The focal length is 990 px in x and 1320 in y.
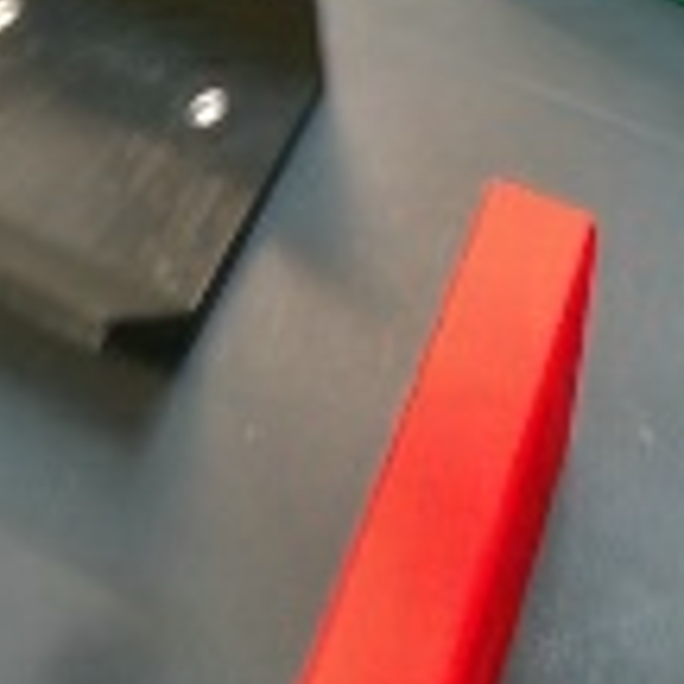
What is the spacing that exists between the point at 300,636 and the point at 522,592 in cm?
5.2

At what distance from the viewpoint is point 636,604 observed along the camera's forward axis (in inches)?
8.90

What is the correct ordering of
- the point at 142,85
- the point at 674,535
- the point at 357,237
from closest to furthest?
1. the point at 674,535
2. the point at 357,237
3. the point at 142,85

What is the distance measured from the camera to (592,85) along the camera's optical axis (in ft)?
0.976

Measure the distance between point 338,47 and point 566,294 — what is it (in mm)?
147

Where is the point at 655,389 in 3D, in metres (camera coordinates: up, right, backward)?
(-0.009, 0.082, -0.250)

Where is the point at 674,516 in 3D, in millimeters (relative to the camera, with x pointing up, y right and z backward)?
(-32, 81, -235)

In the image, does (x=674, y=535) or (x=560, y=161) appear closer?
(x=674, y=535)

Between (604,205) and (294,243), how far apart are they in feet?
0.292

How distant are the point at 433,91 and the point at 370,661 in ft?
0.565

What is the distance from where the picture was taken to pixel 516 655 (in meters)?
0.224

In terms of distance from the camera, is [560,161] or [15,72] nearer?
[560,161]

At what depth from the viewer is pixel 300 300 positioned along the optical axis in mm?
273

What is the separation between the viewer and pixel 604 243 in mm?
271

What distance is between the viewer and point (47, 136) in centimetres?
29.9

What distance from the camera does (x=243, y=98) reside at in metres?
0.298

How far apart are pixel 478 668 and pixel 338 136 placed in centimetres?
15.1

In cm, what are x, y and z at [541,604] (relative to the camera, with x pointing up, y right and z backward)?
(-4.6, 4.7, -22.9)

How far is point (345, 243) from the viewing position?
0.919 ft

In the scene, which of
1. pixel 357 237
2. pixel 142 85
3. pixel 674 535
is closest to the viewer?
pixel 674 535

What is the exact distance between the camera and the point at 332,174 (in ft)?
0.958

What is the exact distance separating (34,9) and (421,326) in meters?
0.151
